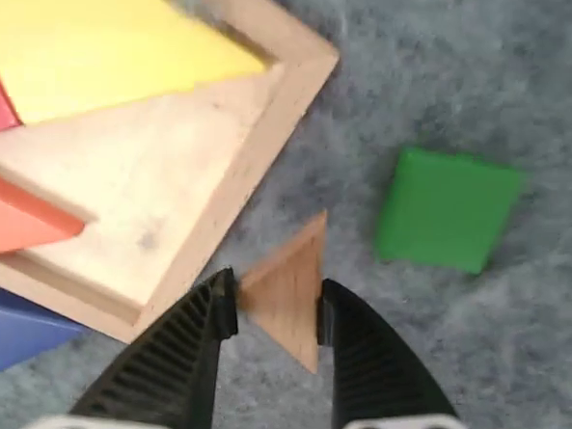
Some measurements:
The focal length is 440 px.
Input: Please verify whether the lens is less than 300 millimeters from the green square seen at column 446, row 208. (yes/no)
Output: yes
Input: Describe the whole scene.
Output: A black two-fingered gripper holds a small wooden-coloured triangular piece above a mottled grey surface. To the left is a shallow wooden tray with brightly coloured flat pieces in and around it, and a green piece lies on the surface to the right.
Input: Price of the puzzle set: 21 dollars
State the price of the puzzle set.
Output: 21 dollars
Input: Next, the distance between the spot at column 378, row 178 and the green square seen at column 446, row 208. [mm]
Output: The estimated distance from the green square seen at column 446, row 208 to the spot at column 378, row 178 is 22 millimeters.
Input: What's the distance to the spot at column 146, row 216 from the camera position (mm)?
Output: The camera sees the spot at column 146, row 216 at a depth of 147 millimeters.
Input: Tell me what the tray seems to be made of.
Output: It seems to be made of light-coloured wood.
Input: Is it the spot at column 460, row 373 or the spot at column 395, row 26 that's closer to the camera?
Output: The spot at column 460, row 373 and the spot at column 395, row 26 differ in depth, and the closer of them is the spot at column 395, row 26.
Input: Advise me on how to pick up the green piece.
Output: Close the gripper gently on two opposite sides of it and lift straight up.
